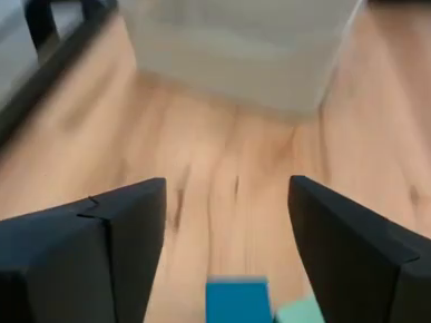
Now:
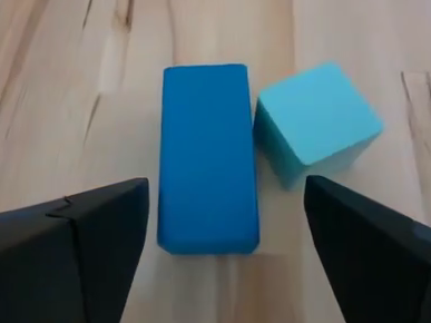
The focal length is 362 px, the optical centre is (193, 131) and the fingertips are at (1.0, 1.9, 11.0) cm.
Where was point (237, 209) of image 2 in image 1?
out of view
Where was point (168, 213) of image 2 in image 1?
out of view
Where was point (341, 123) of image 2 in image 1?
out of view
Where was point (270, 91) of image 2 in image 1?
[286, 311]
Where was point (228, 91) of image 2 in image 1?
[252, 304]
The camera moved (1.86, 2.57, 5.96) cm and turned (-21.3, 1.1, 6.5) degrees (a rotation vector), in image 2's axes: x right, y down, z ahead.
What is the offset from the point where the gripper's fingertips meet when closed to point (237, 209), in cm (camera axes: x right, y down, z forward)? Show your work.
Match in image 1: out of view, so can't triangulate
Depth ≈ 10.1 cm
Right of the camera = (x - centre x) * depth / focal length = (237 - 193) * 10.1 / 362 = 1.2 cm
Down from the camera = (y - centre y) * depth / focal length = (209 - 131) * 10.1 / 362 = 2.2 cm
Offset = (right, down, depth) - fingertips = (1.2, 2.2, 10.1) - (1.0, 1.9, 11.0) = (0.2, 0.3, -0.9) cm
Between the fingers? yes
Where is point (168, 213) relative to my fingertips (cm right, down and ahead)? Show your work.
Match in image 1: out of view, so can't triangulate
Depth ≈ 10.1 cm
Right of the camera = (x - centre x) * depth / focal length = (168 - 193) * 10.1 / 362 = -0.7 cm
Down from the camera = (y - centre y) * depth / focal length = (213 - 131) * 10.1 / 362 = 2.3 cm
Offset = (right, down, depth) - fingertips = (-0.7, 2.3, 10.1) - (1.0, 1.9, 11.0) = (-1.7, 0.4, -0.9) cm
Between the fingers? yes
